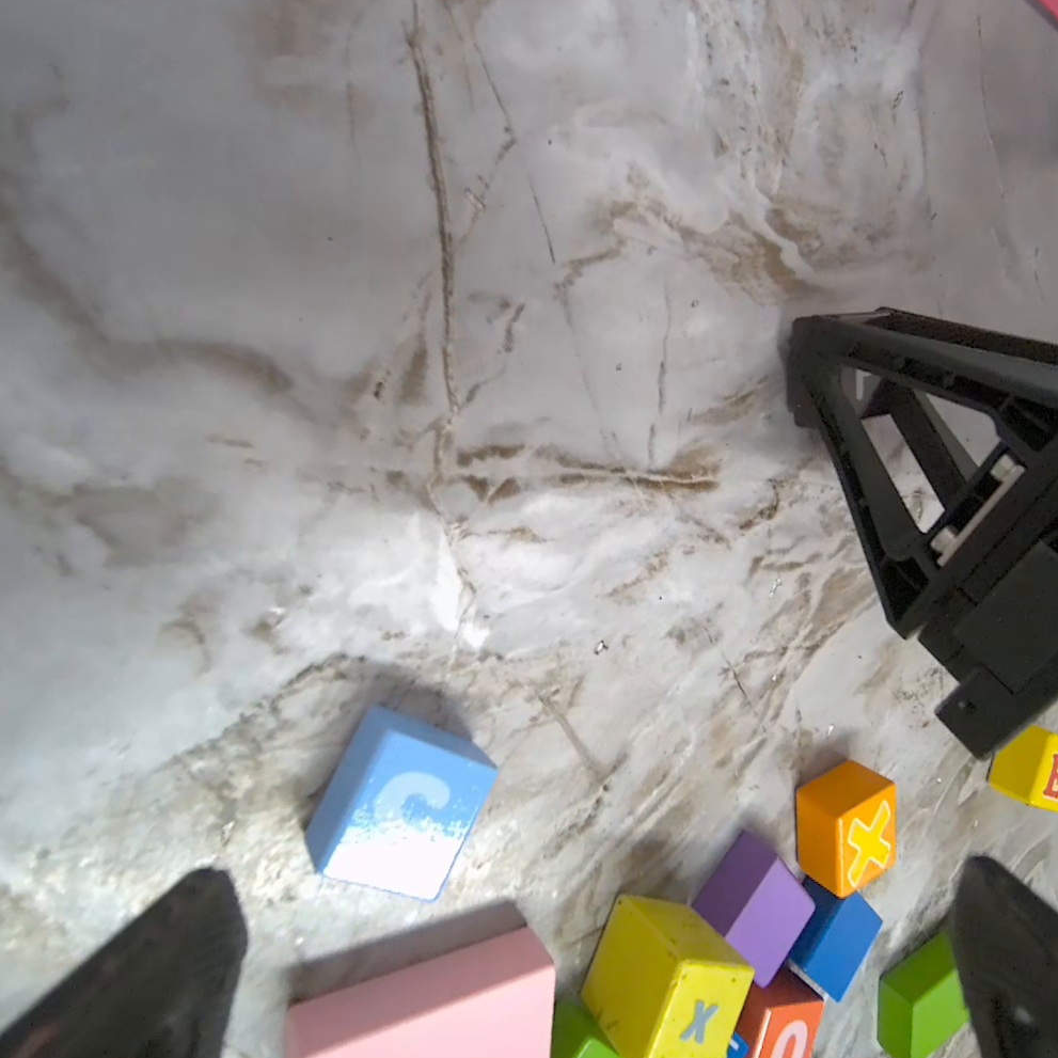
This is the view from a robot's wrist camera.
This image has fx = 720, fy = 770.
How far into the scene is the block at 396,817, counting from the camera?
The depth is 15.2 cm.

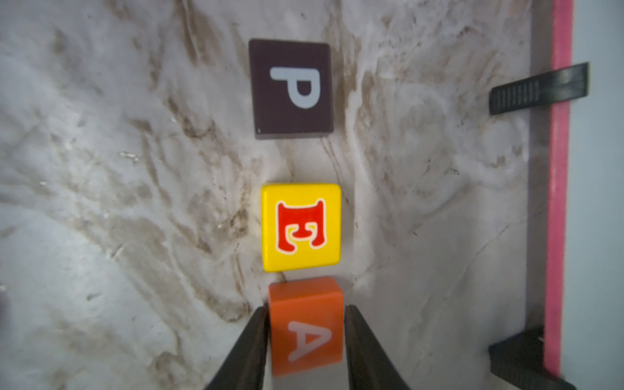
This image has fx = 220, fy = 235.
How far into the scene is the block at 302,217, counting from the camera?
The depth is 7.9 cm.

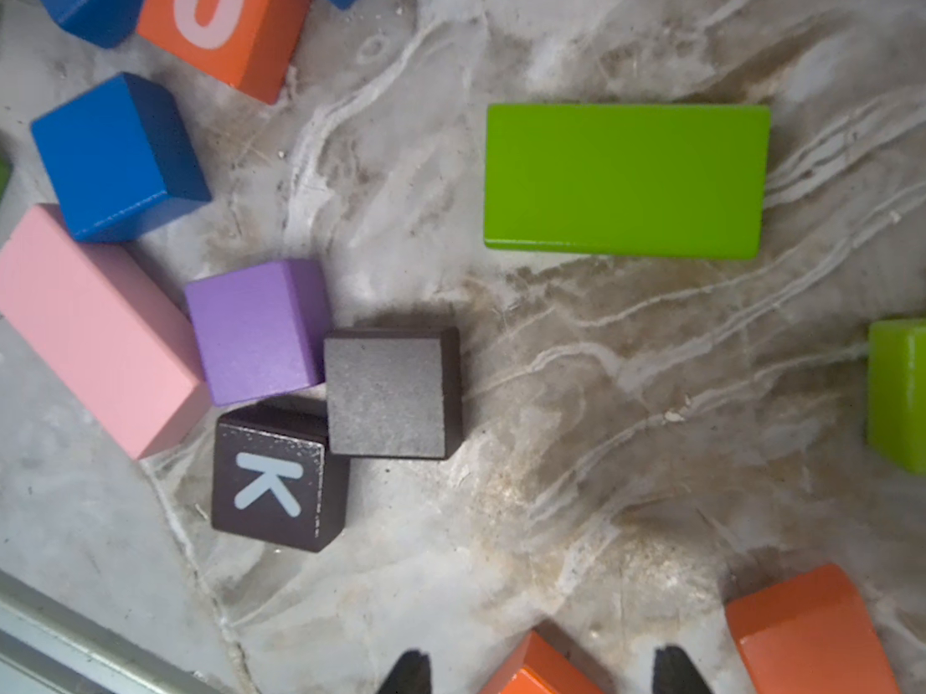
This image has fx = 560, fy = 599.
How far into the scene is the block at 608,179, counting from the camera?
The depth is 11.9 cm.

